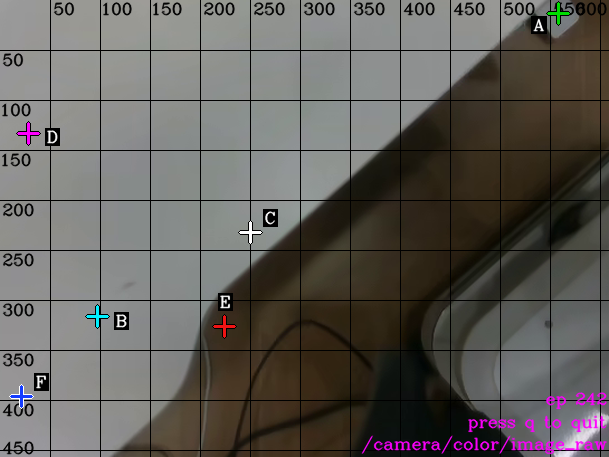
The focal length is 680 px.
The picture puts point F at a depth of 328 mm.
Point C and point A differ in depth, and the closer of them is point C.
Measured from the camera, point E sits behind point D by 119 mm.
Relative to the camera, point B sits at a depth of 333 mm.
